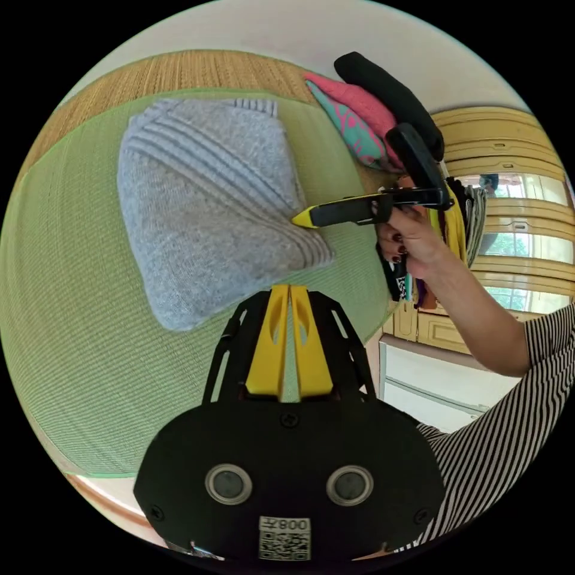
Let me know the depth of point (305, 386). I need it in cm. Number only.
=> 6.4
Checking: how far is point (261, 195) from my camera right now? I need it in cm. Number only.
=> 19.2
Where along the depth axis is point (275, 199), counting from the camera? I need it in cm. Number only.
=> 20.1
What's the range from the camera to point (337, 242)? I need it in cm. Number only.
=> 31.6
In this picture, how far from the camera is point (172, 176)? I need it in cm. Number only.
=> 12.8
